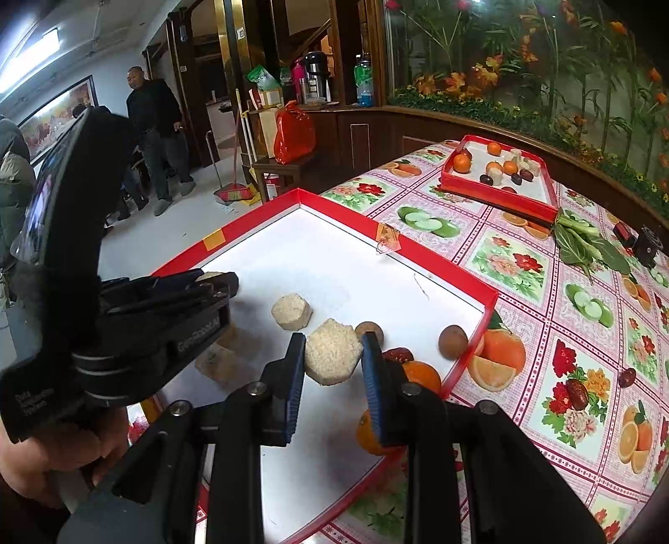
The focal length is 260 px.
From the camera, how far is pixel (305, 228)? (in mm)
294 mm
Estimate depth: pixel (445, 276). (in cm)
21.7 cm
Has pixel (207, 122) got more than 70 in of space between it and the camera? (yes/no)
Yes
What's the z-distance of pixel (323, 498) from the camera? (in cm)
11.1 cm
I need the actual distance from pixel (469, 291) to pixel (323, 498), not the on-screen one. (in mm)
195 mm
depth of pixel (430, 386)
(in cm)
13.2 cm
